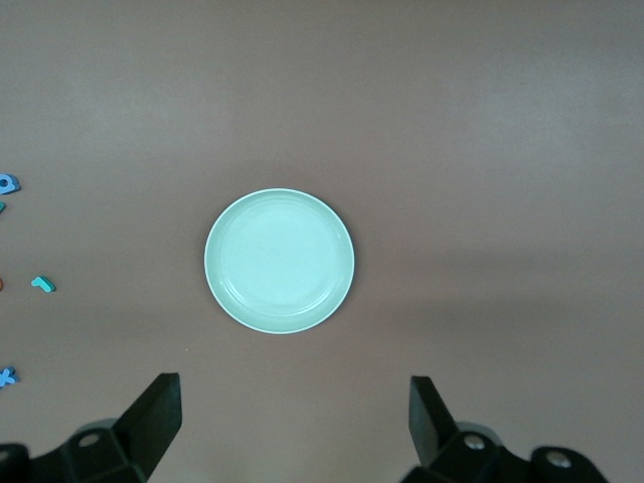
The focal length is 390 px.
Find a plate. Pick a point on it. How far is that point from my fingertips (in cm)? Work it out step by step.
Where the fingertips would meet: pixel (298, 384), depth: about 16.4 cm
Plate: pixel (280, 262), depth: about 53.7 cm
Ahead = object depth - fingertip depth = 53.7 - 16.4 = 37.3 cm
Right of the fingertips: about -5.0 cm
Down from the fingertips: about -3.4 cm
Distance = sqrt(ahead^2 + right^2 + down^2) = sqrt(37.3^2 + (-5.0)^2 + (-3.4)^2) = 37.8 cm
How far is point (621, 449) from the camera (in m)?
0.60
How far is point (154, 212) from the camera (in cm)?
52.7
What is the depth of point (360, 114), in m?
0.51
